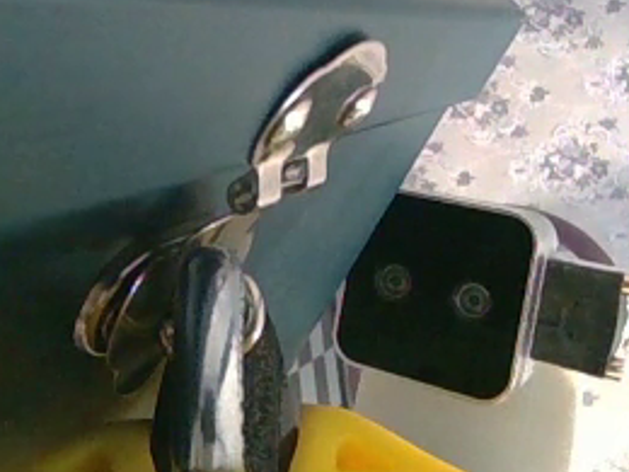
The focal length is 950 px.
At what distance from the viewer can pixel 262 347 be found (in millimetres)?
90

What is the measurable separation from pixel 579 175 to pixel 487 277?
21.94 inches

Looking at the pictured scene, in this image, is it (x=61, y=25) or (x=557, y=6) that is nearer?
(x=61, y=25)

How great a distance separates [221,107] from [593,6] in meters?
0.714

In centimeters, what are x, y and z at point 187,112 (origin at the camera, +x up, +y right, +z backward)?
(1.0, -1.0, -7.5)

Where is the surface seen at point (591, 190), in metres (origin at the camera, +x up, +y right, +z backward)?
(0.037, 0.207, -0.745)

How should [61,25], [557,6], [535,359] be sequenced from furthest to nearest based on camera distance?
[557,6], [535,359], [61,25]

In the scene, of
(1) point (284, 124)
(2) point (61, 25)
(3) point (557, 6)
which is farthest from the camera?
(3) point (557, 6)

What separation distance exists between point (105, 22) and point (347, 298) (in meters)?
0.172

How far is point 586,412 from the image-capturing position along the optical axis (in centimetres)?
75.5

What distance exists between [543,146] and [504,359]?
56.0cm

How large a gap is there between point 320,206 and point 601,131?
25.63 inches

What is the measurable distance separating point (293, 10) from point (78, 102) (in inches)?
0.90

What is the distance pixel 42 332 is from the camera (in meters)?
0.081

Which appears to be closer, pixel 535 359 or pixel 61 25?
pixel 61 25

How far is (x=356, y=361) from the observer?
0.746ft

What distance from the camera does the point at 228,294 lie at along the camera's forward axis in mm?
76

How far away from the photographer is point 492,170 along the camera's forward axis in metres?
0.756

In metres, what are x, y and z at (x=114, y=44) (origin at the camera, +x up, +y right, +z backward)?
(0.013, -0.013, -0.061)

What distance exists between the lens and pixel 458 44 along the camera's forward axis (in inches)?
5.05

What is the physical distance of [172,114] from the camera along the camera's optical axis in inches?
2.89

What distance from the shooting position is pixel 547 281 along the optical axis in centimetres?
21.2

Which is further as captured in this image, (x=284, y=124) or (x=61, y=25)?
(x=284, y=124)
